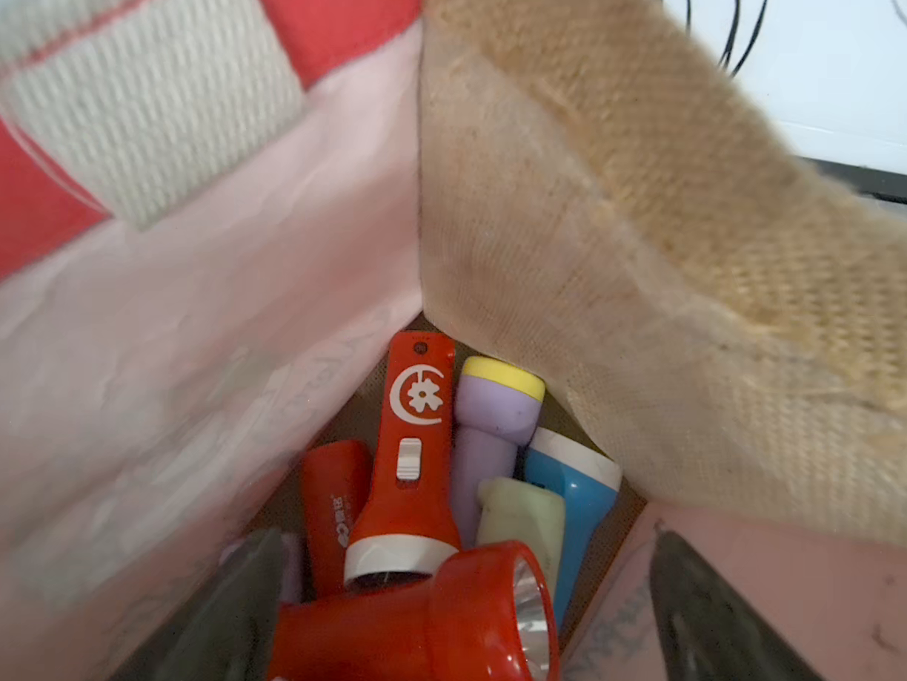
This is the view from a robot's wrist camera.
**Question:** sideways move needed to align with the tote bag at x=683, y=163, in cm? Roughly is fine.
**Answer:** Right 3 cm.

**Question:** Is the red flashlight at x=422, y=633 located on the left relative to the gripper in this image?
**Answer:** Yes.

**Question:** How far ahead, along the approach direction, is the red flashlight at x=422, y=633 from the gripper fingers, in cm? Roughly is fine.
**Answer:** 3 cm.

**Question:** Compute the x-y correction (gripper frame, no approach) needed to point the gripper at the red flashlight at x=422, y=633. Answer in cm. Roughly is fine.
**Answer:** Left 1 cm, then down 9 cm.

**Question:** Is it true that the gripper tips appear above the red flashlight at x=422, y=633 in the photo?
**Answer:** Yes.

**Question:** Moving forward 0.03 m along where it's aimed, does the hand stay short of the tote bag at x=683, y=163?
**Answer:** No.

